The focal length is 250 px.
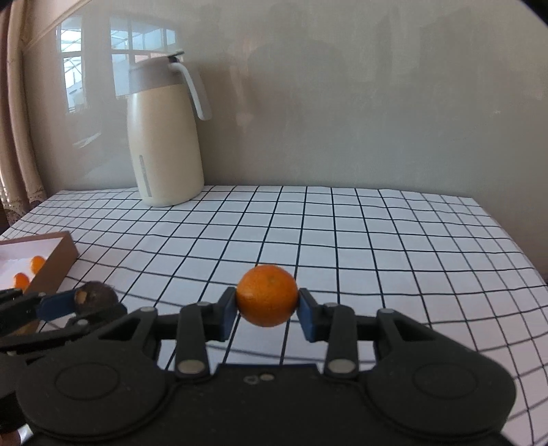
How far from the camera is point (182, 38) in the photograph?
372 mm

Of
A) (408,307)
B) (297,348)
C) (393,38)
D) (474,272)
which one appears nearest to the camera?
(297,348)

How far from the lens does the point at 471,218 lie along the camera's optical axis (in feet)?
1.154

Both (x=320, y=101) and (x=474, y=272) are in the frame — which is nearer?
(x=474, y=272)

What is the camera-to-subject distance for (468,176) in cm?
41.0

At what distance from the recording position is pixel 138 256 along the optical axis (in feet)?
1.051

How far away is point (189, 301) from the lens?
249mm

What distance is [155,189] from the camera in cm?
41.6

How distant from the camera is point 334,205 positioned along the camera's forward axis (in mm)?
411

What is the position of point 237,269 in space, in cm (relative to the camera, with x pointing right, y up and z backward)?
(-3.6, -4.3, -29.0)

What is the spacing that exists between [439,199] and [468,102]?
0.214 m

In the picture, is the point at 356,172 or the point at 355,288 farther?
the point at 356,172

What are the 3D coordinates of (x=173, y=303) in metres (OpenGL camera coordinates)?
(-0.099, -0.074, -0.247)

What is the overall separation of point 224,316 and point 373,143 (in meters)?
0.441

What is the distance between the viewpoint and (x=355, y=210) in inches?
15.42

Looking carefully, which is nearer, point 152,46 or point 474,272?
point 474,272

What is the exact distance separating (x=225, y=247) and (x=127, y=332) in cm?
25.5

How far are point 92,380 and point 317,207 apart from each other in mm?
393

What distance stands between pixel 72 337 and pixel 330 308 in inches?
5.33

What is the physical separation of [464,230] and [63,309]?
0.512 meters

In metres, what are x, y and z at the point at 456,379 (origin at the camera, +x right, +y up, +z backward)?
(0.047, -0.037, -0.042)

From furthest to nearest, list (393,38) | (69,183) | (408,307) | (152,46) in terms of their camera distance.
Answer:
(69,183) > (152,46) > (393,38) > (408,307)

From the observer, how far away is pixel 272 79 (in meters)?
0.399
